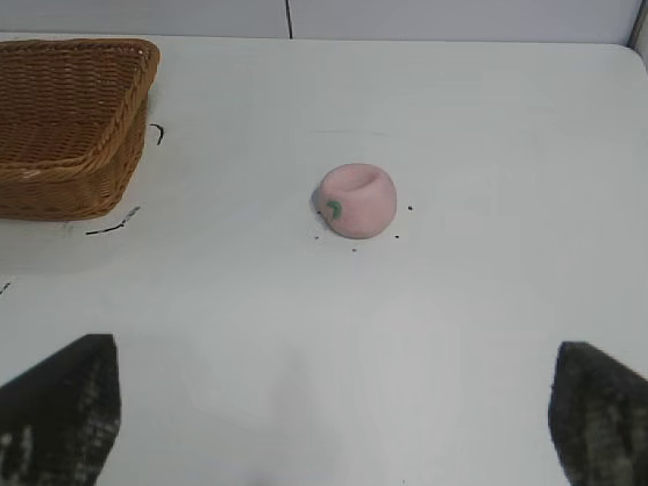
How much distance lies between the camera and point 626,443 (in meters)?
0.096

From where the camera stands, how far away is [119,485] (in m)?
0.361

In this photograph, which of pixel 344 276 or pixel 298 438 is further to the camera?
pixel 344 276

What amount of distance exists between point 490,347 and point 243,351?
0.554 feet

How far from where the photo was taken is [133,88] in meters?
0.513

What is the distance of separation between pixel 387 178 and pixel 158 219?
0.646ft

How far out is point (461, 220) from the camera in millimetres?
487

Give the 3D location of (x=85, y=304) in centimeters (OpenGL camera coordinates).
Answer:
(-17.8, -4.5, -45.4)

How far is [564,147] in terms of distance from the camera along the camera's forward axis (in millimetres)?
541

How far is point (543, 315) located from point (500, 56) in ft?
1.138

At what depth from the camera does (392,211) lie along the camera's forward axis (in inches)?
18.51

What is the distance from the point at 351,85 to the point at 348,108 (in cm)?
4.2

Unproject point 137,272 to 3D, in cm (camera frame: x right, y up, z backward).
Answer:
(-14.5, -2.3, -47.1)

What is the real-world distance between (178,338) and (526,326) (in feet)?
0.801

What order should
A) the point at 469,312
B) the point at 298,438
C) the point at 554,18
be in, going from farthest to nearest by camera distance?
the point at 554,18 > the point at 469,312 > the point at 298,438

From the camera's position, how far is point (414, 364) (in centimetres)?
40.1

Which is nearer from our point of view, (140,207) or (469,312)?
(469,312)

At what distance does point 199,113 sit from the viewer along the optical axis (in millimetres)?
609

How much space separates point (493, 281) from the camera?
44.3 cm

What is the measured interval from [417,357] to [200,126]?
1.077 feet

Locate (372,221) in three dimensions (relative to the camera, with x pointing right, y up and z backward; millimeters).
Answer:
(38, 17, -462)

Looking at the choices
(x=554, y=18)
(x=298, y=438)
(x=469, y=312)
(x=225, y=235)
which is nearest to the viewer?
(x=298, y=438)

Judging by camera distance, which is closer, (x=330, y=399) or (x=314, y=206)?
(x=330, y=399)
